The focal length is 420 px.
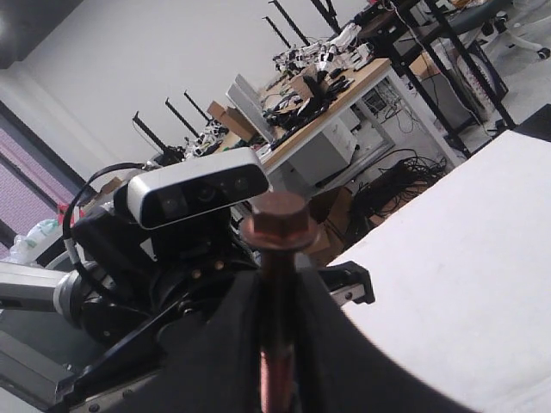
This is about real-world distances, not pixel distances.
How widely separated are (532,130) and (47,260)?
3176mm

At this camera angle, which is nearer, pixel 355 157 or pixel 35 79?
pixel 355 157

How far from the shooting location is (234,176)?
0.729 ft

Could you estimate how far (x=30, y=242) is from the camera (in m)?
3.348

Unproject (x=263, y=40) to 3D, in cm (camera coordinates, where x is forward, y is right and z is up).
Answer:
(474.2, -14.7, 164.3)

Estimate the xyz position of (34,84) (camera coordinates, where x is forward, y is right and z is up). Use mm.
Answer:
(5057, -2887, 1220)

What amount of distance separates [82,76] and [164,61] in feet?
3.336

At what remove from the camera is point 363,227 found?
2.123 meters

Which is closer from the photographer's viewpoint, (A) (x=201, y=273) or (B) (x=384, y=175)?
(A) (x=201, y=273)

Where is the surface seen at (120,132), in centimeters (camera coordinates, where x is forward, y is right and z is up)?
(520.0, -191.5, 67.9)

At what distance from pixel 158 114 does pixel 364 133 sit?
105.81 inches

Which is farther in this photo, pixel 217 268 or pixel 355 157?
pixel 355 157

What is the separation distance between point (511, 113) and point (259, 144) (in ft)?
4.430

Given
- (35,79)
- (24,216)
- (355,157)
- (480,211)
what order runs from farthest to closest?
1. (35,79)
2. (24,216)
3. (355,157)
4. (480,211)

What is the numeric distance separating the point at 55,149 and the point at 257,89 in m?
2.443

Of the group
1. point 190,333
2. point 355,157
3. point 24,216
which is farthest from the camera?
point 24,216

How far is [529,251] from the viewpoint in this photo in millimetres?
485

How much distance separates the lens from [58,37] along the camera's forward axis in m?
4.884

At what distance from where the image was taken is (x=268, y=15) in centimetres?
460.8

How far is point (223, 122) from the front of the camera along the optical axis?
225.4 centimetres

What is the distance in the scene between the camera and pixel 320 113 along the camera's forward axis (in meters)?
1.788

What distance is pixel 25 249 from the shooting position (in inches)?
128.67

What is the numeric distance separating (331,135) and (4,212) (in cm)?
283.0
